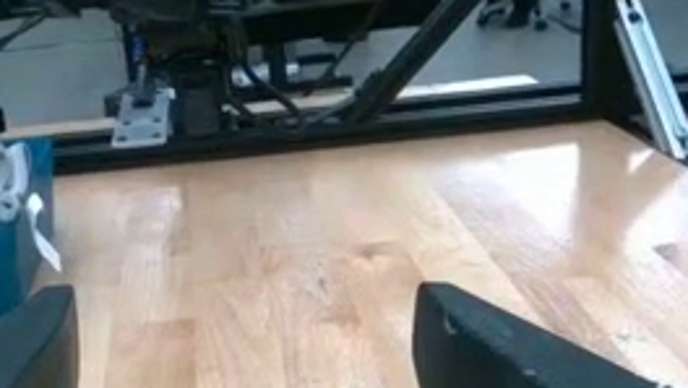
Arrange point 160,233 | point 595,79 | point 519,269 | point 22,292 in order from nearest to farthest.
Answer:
point 22,292, point 519,269, point 160,233, point 595,79

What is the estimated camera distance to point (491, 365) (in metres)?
0.090

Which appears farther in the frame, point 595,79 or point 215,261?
point 595,79

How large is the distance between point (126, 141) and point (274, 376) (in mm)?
375

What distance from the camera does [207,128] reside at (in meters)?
0.766

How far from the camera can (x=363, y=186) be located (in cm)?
68.4

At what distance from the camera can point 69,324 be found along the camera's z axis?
91 millimetres

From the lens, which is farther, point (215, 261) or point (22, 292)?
point (215, 261)

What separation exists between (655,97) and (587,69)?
0.087 m

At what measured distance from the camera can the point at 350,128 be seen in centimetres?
77.8

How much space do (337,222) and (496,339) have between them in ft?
1.732

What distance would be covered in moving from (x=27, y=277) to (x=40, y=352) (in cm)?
45.7

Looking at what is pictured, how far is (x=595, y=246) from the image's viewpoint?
571 millimetres

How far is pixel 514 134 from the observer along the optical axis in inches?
30.97

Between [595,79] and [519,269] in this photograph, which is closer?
[519,269]

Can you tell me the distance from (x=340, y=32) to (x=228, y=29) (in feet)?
1.501

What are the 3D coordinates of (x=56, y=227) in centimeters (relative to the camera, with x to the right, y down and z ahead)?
(-22.2, 2.7, 62.6)

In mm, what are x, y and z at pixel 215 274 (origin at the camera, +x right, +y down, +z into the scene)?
(-85, 53, 547)

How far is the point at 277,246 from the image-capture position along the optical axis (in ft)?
1.916

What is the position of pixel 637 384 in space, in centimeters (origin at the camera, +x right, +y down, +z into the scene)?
(2.5, 1.7, 8.3)

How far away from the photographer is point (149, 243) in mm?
595

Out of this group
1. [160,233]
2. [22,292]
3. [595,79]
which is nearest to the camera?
[22,292]

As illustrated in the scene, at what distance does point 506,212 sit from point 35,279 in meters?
0.329
